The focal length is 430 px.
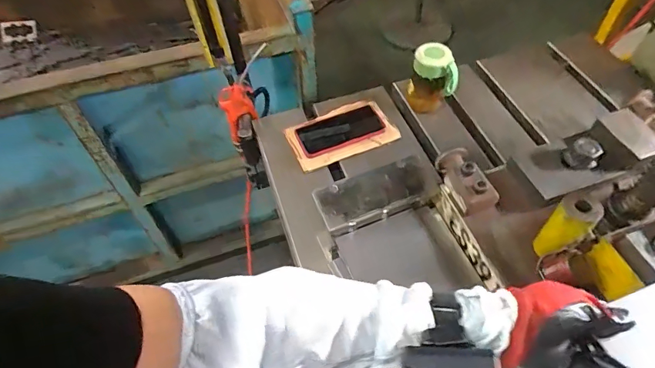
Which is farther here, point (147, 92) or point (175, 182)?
point (175, 182)

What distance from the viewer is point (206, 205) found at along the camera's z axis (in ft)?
5.328

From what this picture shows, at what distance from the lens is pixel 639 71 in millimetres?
900

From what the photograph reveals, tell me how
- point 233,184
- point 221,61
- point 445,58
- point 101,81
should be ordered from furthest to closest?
point 233,184
point 101,81
point 221,61
point 445,58

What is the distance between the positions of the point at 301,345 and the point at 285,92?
1007 millimetres

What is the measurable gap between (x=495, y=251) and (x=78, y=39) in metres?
1.961

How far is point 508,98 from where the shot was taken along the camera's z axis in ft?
2.913

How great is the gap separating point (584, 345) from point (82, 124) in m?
1.073

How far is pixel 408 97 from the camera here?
882mm

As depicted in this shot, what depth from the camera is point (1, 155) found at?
3.823ft

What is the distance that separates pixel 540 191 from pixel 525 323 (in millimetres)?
264

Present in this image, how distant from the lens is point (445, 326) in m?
0.347

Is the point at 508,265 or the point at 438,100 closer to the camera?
the point at 508,265

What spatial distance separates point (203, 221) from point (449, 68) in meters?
1.179

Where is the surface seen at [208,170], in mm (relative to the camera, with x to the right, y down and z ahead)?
(-369, -42, 1336)

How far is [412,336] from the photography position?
345 mm

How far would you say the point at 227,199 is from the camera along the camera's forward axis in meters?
1.609

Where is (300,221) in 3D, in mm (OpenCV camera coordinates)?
(-58, 80, 922)

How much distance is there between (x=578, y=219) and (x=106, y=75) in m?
0.956

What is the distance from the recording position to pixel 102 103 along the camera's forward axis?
3.715 feet

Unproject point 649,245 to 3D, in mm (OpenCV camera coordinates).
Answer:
(331, 64, 444)

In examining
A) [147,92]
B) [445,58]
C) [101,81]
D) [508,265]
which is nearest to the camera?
[508,265]

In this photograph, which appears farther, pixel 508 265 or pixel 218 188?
pixel 218 188
